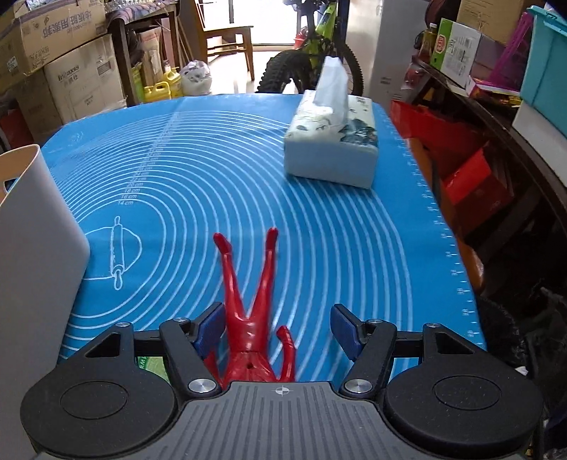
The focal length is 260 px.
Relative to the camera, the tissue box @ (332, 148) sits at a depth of 23 centimetres.
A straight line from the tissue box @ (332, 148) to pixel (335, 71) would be 9 centimetres long.
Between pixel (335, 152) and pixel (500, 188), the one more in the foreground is pixel (335, 152).
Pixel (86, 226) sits 23 centimetres from the camera.
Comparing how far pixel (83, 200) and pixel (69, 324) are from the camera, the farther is pixel (83, 200).
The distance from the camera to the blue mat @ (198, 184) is 26 centimetres.
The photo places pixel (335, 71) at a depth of 22 centimetres.
